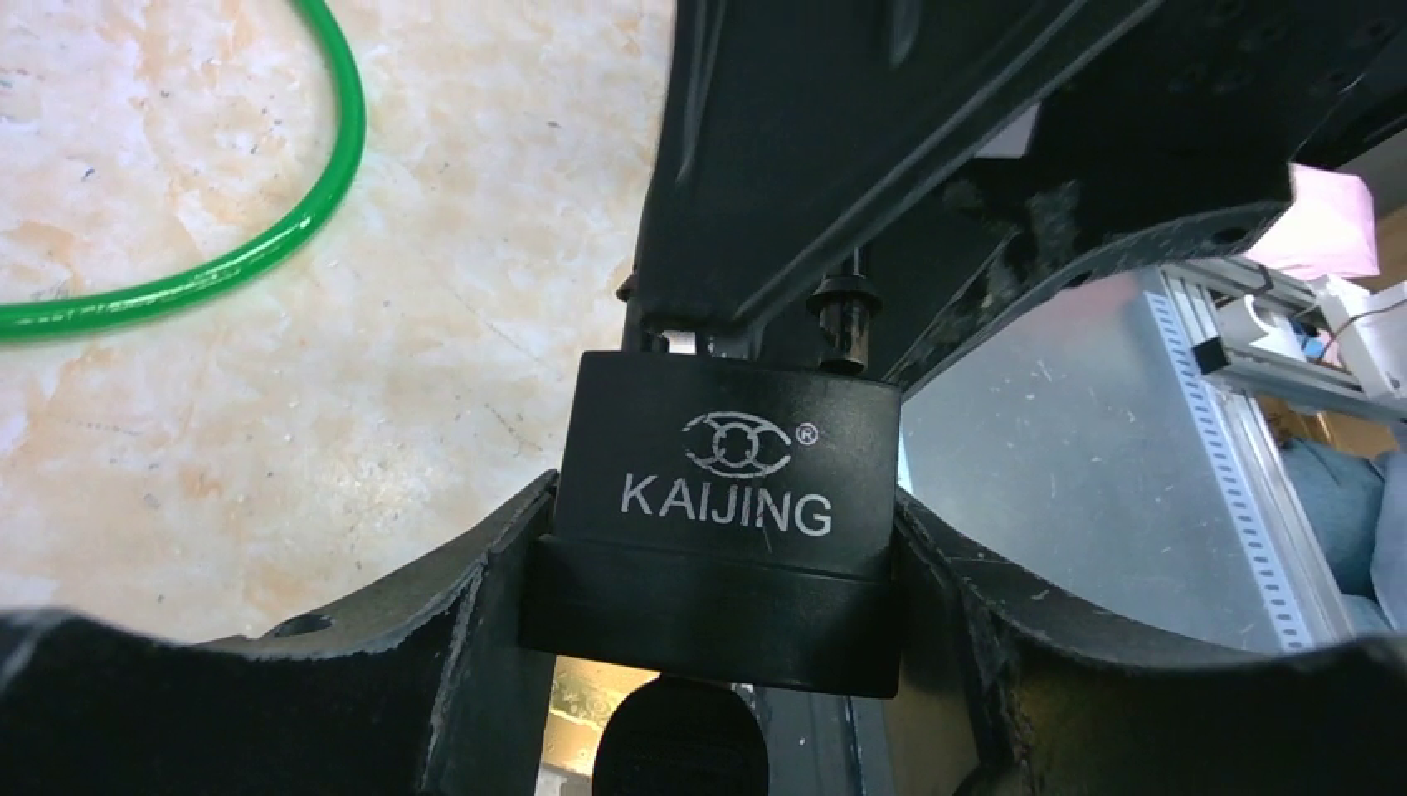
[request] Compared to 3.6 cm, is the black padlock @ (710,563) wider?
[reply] Yep
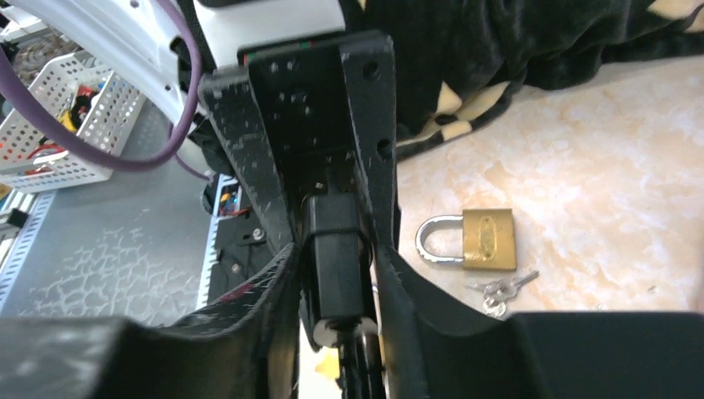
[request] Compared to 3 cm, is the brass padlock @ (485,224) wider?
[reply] Yep
